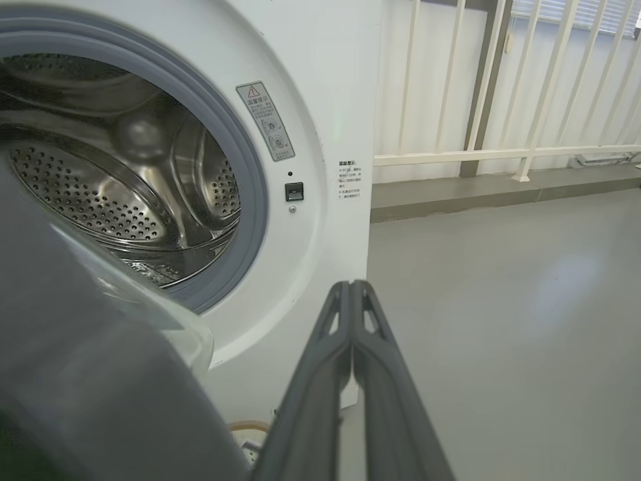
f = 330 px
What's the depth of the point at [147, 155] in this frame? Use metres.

0.612

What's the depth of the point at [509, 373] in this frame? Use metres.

0.674

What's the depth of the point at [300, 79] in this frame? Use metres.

0.323

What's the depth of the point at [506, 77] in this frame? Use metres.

1.253

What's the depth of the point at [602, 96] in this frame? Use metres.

1.327

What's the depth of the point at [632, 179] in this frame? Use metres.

1.460

